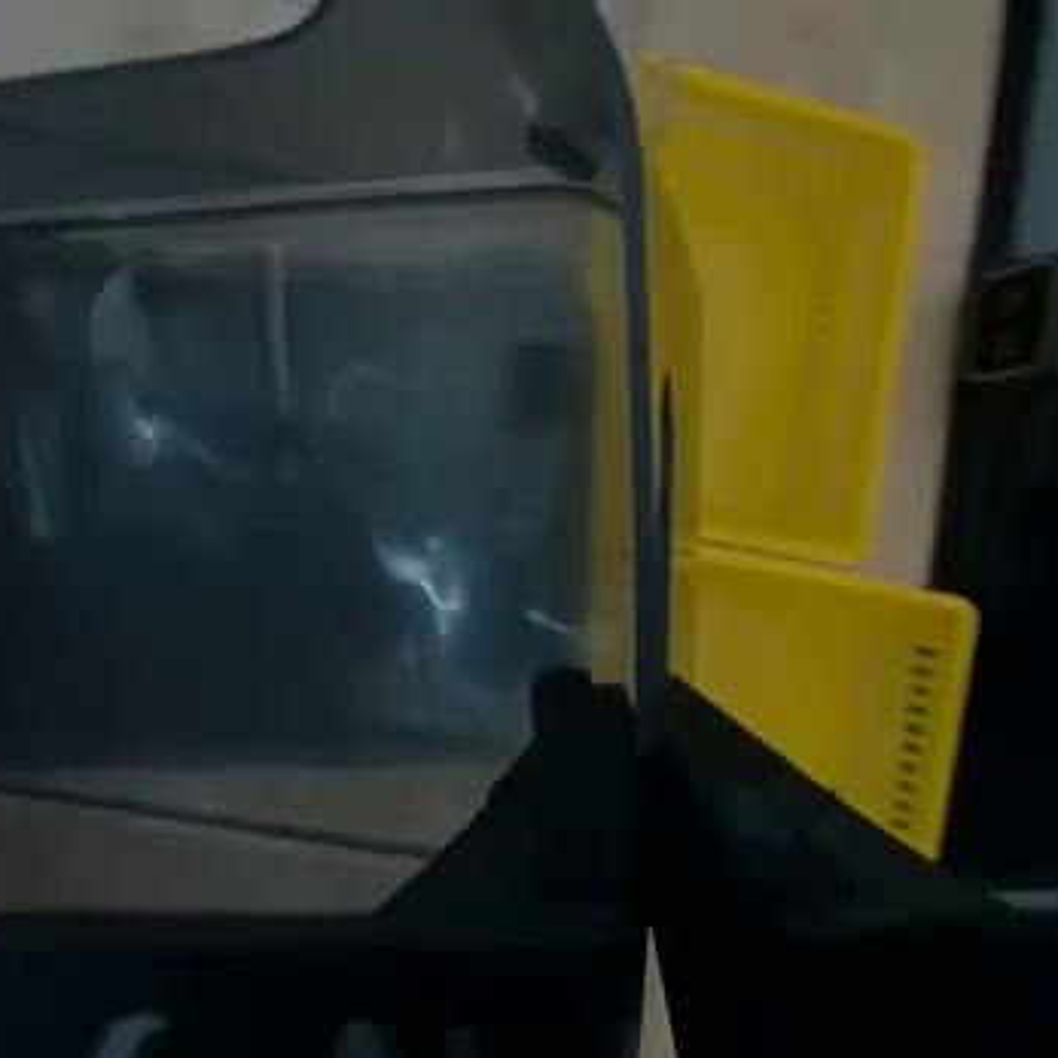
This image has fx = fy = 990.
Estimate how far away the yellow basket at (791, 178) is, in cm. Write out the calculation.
True size ≈ 17.0 cm
Edge pixels: (780, 96), (780, 553)
Apparent size = 553 - 96 = 457 px
Depth = focal length · true size / apparent size = 990 · 17.0 / 457 = 36.8 cm
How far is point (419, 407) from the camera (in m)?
0.171
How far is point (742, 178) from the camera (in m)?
0.385
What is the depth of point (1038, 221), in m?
0.437
